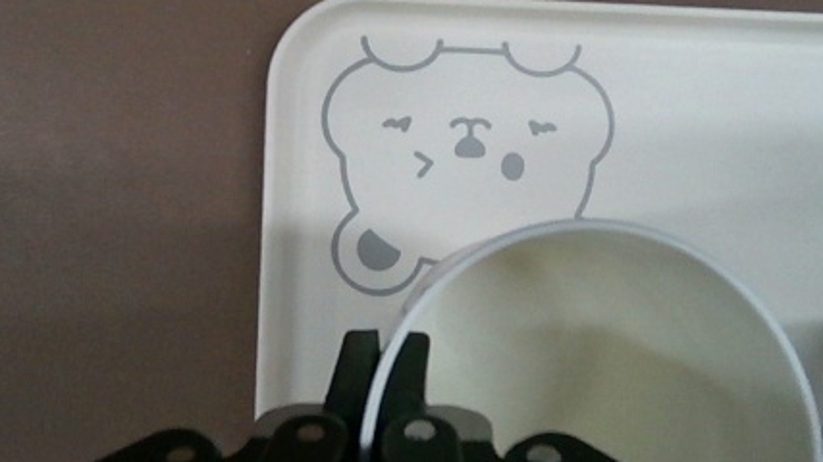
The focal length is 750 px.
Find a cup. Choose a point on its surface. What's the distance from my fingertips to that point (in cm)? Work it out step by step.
Where the fingertips would meet: pixel (383, 402), depth: about 16.4 cm
Cup: pixel (598, 332), depth: about 20.3 cm
Forward = object depth - fingertip depth = 20.3 - 16.4 = 3.9 cm
Right of the fingertips: about 5.6 cm
Down from the fingertips: about -0.4 cm
Total distance = sqrt(forward^2 + right^2 + down^2) = sqrt(3.9^2 + 5.6^2 + (-0.4)^2) = 6.8 cm
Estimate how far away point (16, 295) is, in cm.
25.4
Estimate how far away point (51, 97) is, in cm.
25.9
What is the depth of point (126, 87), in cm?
26.1
